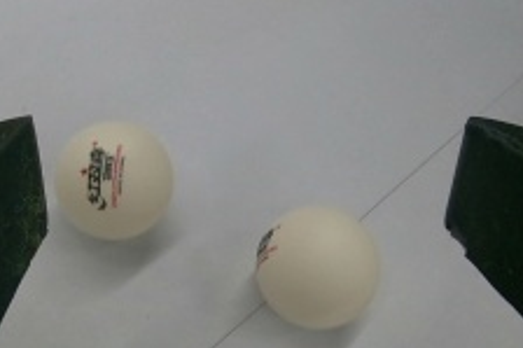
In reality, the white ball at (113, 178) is 1.4 in wide.
